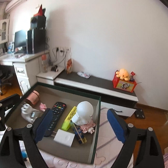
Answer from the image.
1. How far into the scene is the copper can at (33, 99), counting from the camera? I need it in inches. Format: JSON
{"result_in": 9.7}
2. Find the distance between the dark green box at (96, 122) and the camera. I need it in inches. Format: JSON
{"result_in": 8.6}
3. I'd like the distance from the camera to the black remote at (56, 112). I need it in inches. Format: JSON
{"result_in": 9.7}
